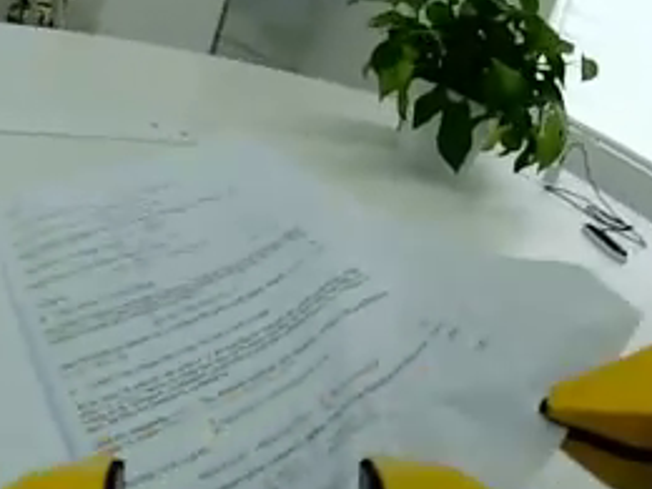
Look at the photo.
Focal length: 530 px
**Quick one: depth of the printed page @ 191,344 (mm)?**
236 mm.

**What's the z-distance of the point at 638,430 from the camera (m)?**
0.117 m.

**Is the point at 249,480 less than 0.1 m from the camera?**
No.

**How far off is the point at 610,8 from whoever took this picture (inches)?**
80.2 in.

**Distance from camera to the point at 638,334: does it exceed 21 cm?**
Yes.

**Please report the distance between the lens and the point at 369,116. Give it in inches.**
43.4 in.

